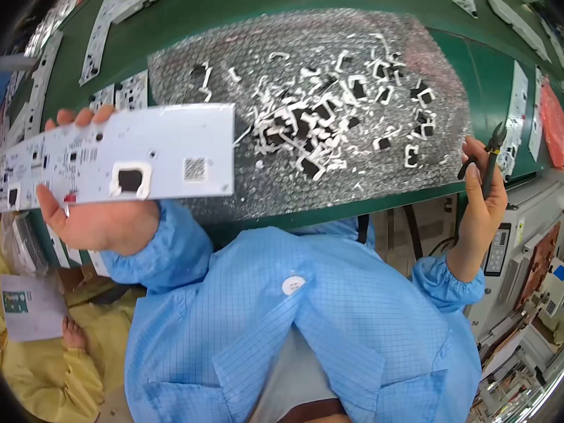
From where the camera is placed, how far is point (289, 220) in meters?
0.32

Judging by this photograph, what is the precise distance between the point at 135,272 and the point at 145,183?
0.08 meters

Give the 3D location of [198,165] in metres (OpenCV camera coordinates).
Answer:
(-0.062, -0.034, 0.152)

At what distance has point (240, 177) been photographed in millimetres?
296

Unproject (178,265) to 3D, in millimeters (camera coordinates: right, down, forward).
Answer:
(-110, 56, 206)

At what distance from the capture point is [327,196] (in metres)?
0.30

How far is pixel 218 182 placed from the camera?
15.6cm

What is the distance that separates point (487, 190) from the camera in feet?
0.53

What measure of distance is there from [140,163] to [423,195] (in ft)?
1.18

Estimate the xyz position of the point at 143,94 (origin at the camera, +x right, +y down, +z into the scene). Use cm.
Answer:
(-21.9, -18.2, 25.1)

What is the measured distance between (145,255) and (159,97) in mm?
232

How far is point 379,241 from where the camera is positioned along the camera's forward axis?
95.4cm

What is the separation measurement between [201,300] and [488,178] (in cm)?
33.5

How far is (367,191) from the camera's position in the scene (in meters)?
0.29

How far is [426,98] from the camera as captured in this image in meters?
0.24

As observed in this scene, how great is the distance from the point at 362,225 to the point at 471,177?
0.758 ft

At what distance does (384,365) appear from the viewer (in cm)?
12.2
